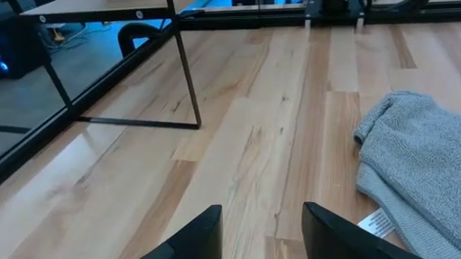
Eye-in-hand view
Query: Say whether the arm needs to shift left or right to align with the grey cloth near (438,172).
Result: Right.
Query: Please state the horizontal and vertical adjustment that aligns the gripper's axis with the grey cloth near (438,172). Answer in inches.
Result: Right: 7.1 inches and down: 1.7 inches.
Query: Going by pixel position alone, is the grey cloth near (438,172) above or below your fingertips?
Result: Above.
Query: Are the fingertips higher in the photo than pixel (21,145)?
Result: No.
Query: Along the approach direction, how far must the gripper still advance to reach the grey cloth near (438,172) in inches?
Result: 6.1 inches.
